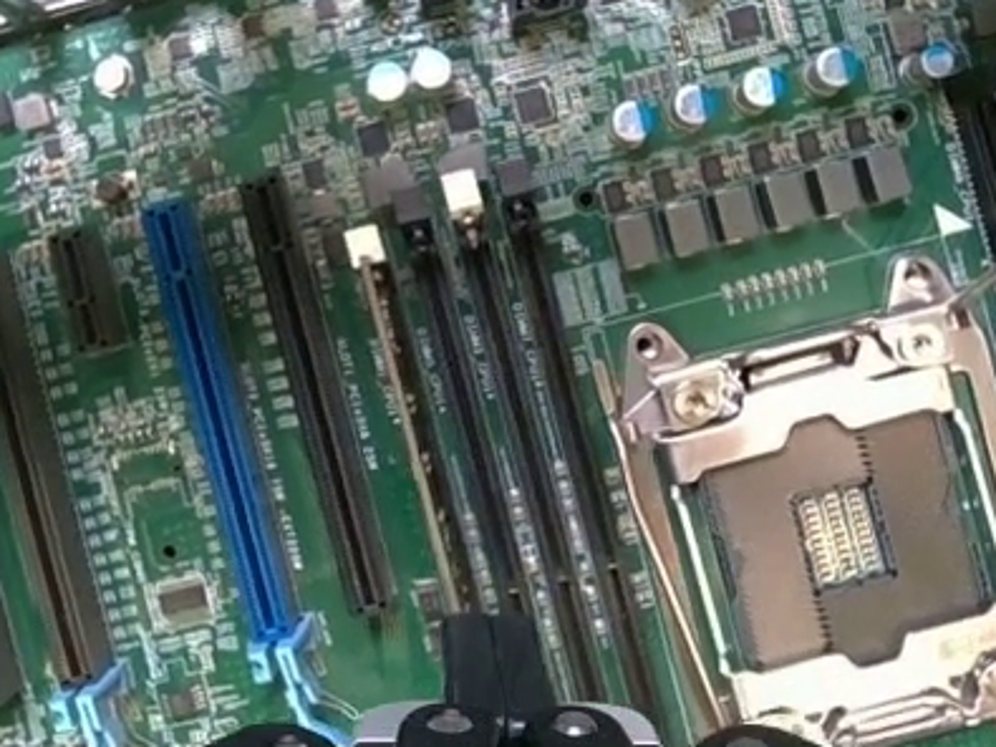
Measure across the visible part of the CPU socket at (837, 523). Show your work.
Actual size ≈ 8.3 cm
Opposite edges: (791, 342), (893, 743)
Apparent size = √((893 - 791)² + (743 - 342)²) = 414 px
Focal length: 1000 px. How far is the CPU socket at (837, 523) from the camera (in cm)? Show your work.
Depth = focal length × actual size / apparent size = 1000 × 8.3 / 414 = 20.0 cm
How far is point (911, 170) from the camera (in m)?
0.20
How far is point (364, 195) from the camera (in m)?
0.20
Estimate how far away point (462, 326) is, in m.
0.20
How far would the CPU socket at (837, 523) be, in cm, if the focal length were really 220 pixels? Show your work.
Depth = focal length × actual size / apparent size = 220 × 8.3 / 414 = 4.4 cm
